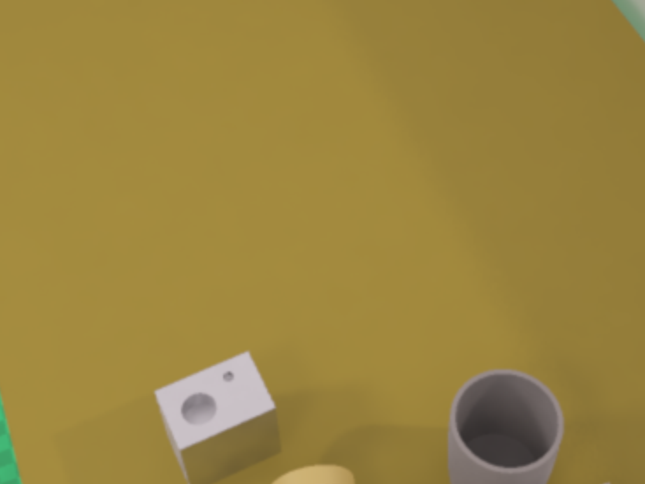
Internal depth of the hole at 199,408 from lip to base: 1.6 cm
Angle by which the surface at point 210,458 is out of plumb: 0 degrees
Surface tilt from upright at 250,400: 90 degrees
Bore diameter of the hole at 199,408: 2.5 cm
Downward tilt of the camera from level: 55 degrees
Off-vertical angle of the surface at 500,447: 90 degrees
